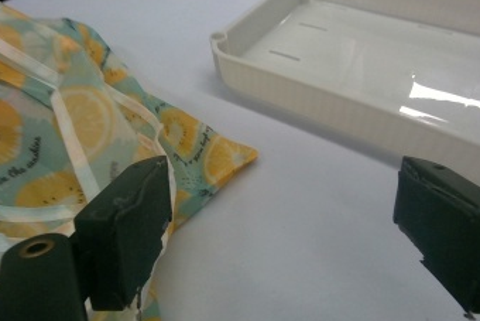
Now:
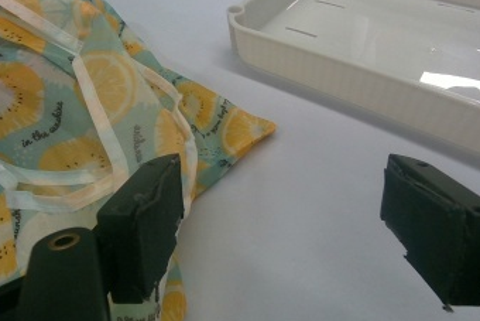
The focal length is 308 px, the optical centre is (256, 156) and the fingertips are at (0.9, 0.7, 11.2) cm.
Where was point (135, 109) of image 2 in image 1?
[112, 145]
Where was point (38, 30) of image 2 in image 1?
[18, 64]
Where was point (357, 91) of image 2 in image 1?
[339, 116]
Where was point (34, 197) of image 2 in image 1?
[7, 239]
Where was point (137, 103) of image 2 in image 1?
[115, 139]
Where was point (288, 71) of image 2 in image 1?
[271, 97]
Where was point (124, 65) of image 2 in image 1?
[103, 101]
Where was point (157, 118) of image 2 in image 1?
[134, 154]
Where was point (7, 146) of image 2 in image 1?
out of view
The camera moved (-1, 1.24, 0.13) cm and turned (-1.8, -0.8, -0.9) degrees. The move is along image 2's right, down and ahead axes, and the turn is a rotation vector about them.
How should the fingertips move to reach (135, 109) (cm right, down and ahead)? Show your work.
Same point in image 1: (112, 145)
Lens distortion: small
Without the rotation = (112, 145) rotated by (1.8, 0.8, 0.9) degrees = (117, 133)
Shift in y = 133 − 109 = 24 px
Pixels from centre = 133 − 156 = -23 px
Depth = (focal length × move down − pixels from centre × move ahead) / shift = (308 × 1.24 − (-23) × 0.13) / 24 = (381.92 − (-2.99)) / 24 = 384.91 / 24 = 16.0 cm
Right of the camera = (x − centre x) × depth / focal length = (135 − 256) × 16.0 / 308 = -6.3 cm
Down from the camera = (y − centre y) × depth / focal length = (109 − 156) × 16.0 / 308 = -2.4 cm
Offset = (right, down, depth) − fingertips = (-6.3, -2.4, 16.0) − (0.9, 0.7, 11.2) = (-7.2, -3.1, 4.8) cm
Would the fingertips close on that exact spot? no
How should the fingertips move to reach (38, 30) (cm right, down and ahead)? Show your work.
Same point in image 1: (18, 64)
Lens distortion: small
Without the rotation = (18, 64) rotated by (1.8, 0.8, 0.9) degrees = (24, 51)
Shift in y = 51 − 30 = 21 px
Pixels from centre = 51 − 156 = -105 px
Depth = (focal length × move down − pixels from centre × move ahead) / shift = (308 × 1.24 − (-105) × 0.13) / 21 = (381.92 − (-13.65)) / 21 = 395.57 / 21 = 18.8 cm
Right of the camera = (x − centre x) × depth / focal length = (38 − 256) × 18.8 / 308 = -13.3 cm
Down from the camera = (y − centre y) × depth / focal length = (30 − 156) × 18.8 / 308 = -7.7 cm
Offset = (right, down, depth) − fingertips = (-13.3, -7.7, 18.8) − (0.9, 0.7, 11.2) = (-14.2, -8.4, 7.6) cm
Would the fingertips close on that exact spot? no
